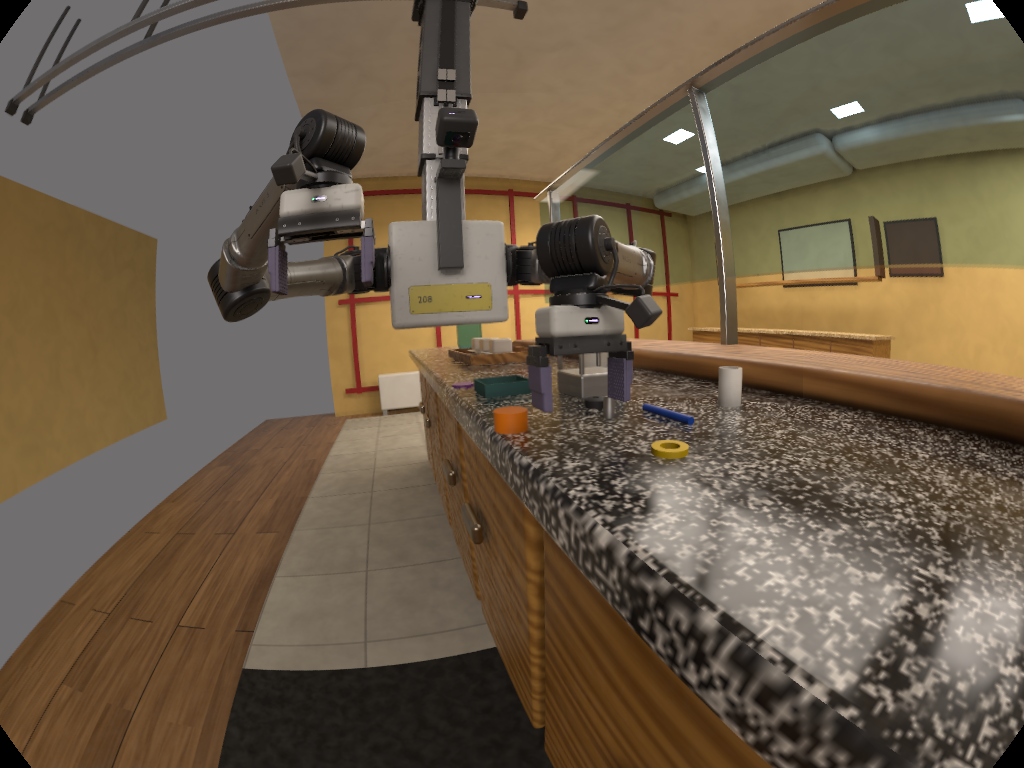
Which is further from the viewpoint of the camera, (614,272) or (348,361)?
(348,361)

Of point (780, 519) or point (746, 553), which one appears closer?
point (746, 553)

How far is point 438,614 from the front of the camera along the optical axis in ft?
4.066

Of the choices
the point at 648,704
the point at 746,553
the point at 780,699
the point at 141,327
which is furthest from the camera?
the point at 141,327

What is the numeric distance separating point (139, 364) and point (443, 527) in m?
6.556

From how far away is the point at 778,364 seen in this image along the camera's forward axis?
0.563 meters

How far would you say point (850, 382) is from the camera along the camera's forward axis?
0.414 metres

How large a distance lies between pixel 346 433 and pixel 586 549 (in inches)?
165.89

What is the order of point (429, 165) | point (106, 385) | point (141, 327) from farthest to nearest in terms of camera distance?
point (141, 327) > point (106, 385) > point (429, 165)

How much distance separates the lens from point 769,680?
9.0 centimetres

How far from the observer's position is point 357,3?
1.385m

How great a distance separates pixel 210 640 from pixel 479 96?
4439 mm

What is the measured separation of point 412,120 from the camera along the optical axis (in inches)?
126.17

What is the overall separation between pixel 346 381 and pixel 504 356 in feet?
13.806

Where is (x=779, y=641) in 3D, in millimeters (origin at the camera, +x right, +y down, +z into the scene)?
(116, 112, 103)

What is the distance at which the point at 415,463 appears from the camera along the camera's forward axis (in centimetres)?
297.0

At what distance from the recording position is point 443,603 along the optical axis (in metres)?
1.307

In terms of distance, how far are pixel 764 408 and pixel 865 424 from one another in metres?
0.171

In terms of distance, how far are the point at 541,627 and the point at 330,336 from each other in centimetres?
498.3

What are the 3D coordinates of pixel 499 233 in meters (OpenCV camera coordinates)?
(-0.033, -0.391, 0.911)

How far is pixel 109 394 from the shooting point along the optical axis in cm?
323.6

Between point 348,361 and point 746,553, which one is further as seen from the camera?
point 348,361

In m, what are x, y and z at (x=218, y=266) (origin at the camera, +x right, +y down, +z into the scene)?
(-0.484, -0.194, 0.455)
